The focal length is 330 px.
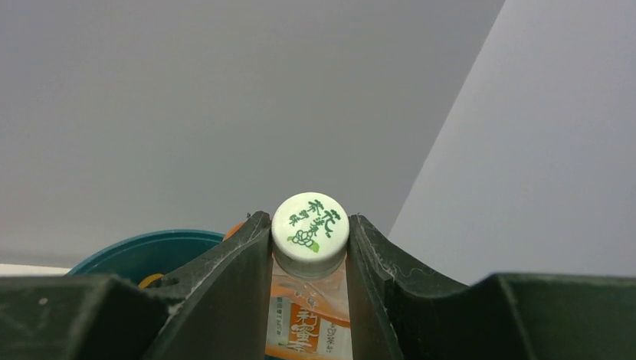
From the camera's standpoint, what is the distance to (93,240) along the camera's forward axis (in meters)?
0.610

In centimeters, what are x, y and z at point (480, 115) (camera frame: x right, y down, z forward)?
(24.6, -9.8, 50.0)

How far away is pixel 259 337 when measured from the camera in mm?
113

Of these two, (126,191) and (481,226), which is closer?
(481,226)

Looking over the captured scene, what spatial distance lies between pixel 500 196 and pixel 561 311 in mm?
462

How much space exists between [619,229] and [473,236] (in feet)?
0.596

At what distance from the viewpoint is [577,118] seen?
1.177ft

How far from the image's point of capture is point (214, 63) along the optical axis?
1.556 ft

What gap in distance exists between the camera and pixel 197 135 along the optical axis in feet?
1.739

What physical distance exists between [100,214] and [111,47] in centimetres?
29.6

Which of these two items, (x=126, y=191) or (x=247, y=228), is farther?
(x=126, y=191)

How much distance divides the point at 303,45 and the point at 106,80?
0.284m

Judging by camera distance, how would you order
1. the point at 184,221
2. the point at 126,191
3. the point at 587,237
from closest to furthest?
the point at 587,237, the point at 126,191, the point at 184,221

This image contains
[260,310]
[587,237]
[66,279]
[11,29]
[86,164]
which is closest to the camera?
[66,279]

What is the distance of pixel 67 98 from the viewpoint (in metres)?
0.472

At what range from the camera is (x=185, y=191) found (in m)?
0.583

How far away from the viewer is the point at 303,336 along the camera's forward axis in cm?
20.7

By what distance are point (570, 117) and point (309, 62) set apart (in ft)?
1.103

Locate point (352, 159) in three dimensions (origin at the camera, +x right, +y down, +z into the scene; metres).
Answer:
(0.061, -0.036, 0.595)

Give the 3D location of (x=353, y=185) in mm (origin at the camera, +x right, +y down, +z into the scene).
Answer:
(67, 11, 626)

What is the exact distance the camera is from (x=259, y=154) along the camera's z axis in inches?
22.17

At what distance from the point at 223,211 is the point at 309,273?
1.738ft

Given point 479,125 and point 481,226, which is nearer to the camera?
point 481,226
